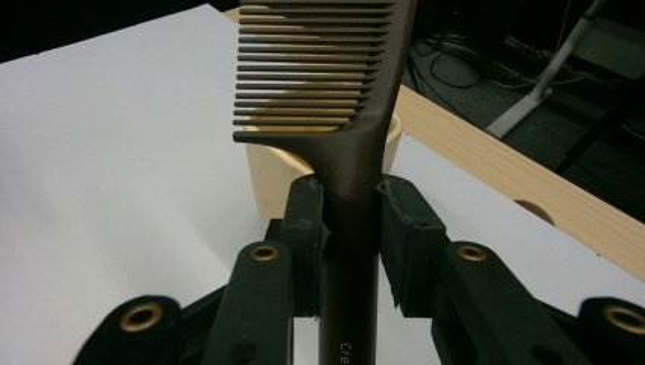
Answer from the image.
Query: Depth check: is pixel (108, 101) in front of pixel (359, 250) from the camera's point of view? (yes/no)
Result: No.
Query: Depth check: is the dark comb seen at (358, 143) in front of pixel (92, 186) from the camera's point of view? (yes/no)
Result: Yes.
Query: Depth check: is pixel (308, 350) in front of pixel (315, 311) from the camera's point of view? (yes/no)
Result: No.
